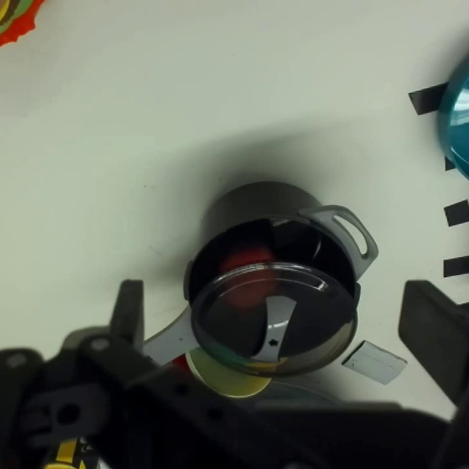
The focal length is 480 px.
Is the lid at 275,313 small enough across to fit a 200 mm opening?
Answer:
yes
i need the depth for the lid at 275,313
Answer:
The depth is 31.0 cm.
